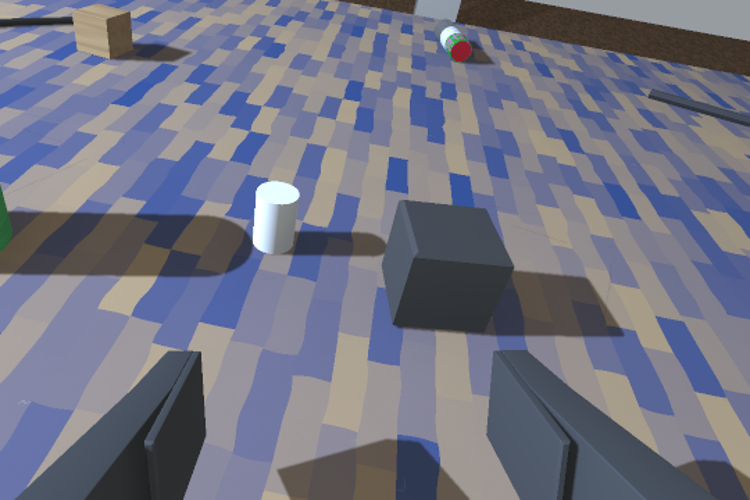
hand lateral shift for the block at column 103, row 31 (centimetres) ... left: 14.2
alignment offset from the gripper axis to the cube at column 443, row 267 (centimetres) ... right: 3.3 and up: 1.5
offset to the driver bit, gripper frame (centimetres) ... right: 29.6, up: 6.8 and forward: 32.7
